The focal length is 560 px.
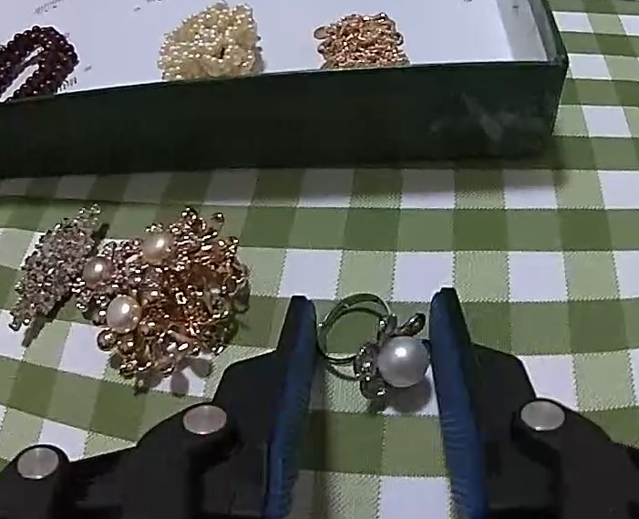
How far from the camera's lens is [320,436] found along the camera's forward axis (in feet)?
0.40

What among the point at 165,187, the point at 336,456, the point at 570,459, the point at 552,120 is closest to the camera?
the point at 570,459

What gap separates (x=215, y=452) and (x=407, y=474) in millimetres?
52

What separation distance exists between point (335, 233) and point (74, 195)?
9.0cm

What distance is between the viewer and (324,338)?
5.23 inches

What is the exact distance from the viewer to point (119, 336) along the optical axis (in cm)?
13.3

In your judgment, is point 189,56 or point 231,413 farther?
point 189,56

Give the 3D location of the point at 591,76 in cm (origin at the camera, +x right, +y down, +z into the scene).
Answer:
(9.3, -6.1, 16.9)

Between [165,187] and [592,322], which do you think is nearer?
[592,322]

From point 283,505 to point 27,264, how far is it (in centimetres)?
11.4

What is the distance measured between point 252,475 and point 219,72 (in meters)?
0.14

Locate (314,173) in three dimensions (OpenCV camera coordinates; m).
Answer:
(-0.001, -0.025, 0.162)

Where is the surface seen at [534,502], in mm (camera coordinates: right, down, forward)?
(27, 33, 65)

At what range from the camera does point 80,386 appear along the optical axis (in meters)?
0.14

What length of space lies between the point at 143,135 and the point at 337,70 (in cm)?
6.3

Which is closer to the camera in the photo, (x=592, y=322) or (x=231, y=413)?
(x=231, y=413)

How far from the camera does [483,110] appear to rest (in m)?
0.14

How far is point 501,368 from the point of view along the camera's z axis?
0.09m

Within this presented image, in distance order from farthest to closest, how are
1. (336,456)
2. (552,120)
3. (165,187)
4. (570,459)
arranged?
(165,187) → (552,120) → (336,456) → (570,459)

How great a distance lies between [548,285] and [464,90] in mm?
53

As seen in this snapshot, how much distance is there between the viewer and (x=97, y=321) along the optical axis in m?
0.14

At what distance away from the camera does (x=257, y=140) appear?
0.15m

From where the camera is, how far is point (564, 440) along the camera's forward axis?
70 millimetres
